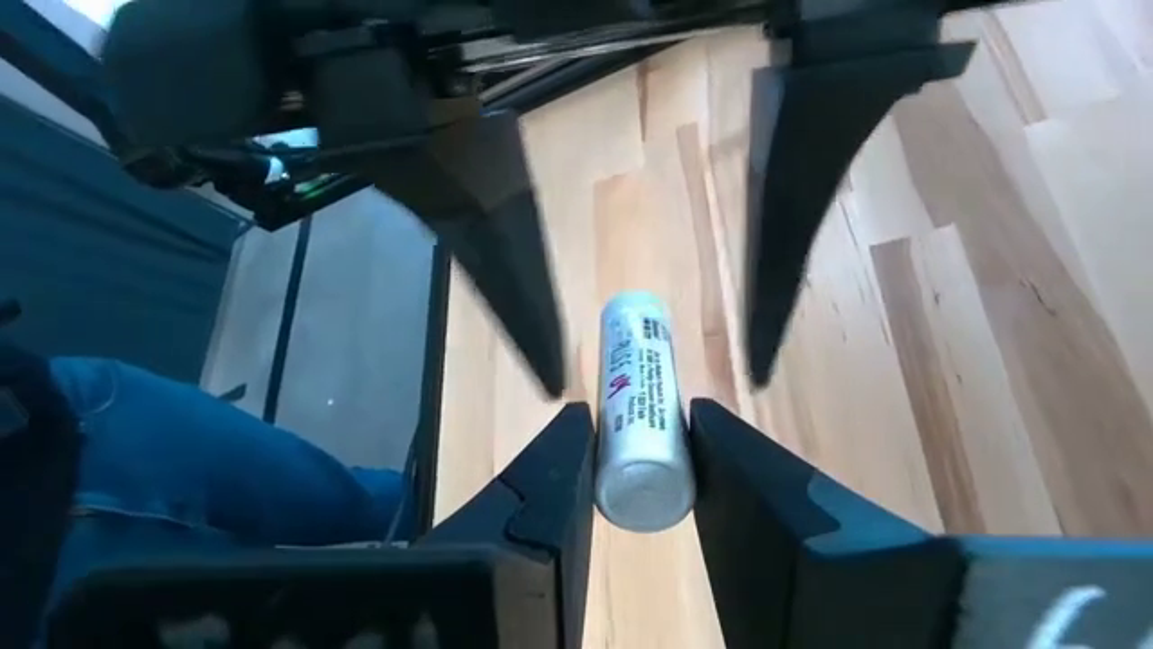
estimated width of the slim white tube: 1.4 centimeters
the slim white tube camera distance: 9.4 centimeters
